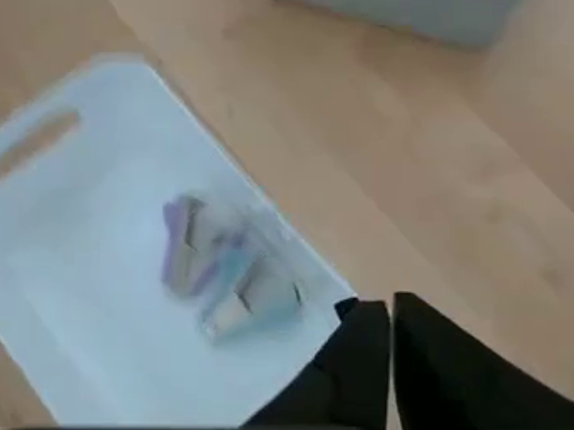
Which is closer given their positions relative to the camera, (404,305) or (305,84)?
(404,305)

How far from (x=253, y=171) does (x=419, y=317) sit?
0.27 meters

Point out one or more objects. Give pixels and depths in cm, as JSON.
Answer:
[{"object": "small grey stapler remover", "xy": [228, 271], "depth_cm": 29.8}]

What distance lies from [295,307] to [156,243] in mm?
94

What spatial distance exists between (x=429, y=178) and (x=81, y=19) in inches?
10.46

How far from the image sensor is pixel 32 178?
1.006ft

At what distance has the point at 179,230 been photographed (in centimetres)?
31.6

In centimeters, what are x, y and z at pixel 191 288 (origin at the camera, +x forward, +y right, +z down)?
(31.1, -5.3, 4.2)

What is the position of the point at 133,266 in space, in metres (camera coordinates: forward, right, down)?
(0.328, -0.090, 0.031)

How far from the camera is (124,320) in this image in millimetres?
318

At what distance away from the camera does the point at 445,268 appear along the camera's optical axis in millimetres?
321

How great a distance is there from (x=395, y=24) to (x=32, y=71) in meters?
0.25

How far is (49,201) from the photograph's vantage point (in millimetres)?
330

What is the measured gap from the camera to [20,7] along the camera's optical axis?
39.8 centimetres

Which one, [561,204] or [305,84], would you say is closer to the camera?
[561,204]

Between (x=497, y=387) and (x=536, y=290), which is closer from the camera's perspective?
(x=497, y=387)

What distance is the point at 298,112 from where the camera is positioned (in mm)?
361

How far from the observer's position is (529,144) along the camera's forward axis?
344 millimetres
